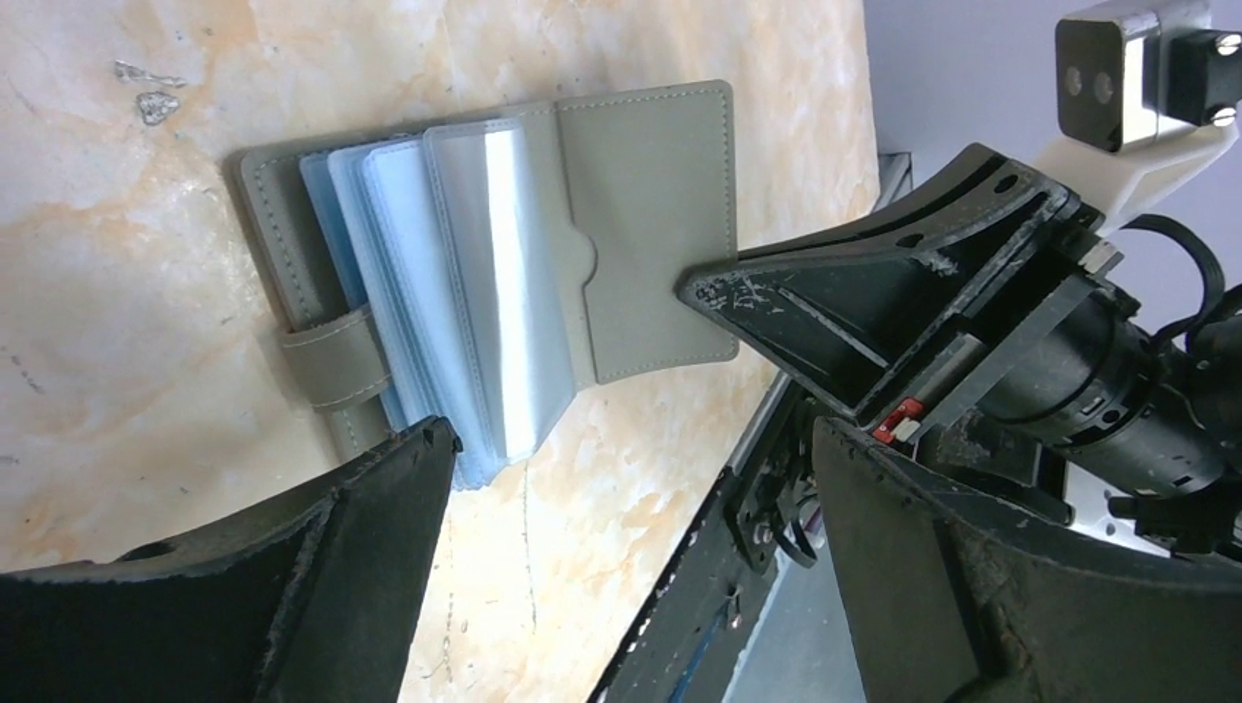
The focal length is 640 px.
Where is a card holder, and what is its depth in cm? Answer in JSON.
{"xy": [627, 183], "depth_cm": 21.5}
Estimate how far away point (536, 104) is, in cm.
20.3
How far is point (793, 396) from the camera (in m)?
0.41
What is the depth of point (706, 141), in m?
0.21
